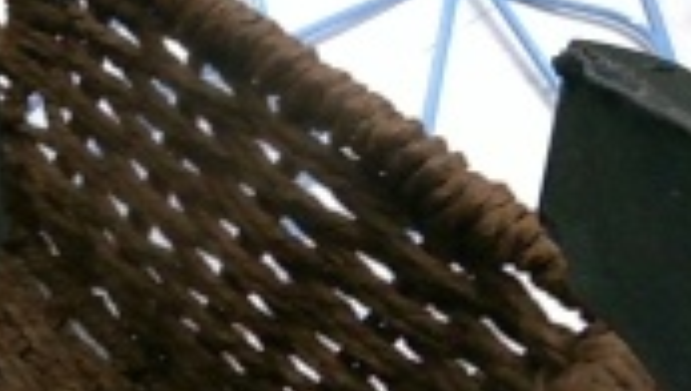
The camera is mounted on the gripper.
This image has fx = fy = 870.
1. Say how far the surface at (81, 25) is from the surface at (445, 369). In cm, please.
My estimate is 10.1 cm.
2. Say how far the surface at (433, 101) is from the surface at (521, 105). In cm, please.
My estimate is 3.5 cm.
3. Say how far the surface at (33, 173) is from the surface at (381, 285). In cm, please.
My estimate is 10.6 cm.
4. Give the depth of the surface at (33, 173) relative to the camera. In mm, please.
It's 208 mm away.
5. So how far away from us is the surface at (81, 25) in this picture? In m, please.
It's roughly 0.177 m from the lens.
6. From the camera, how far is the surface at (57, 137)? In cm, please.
That's 19.6 cm.
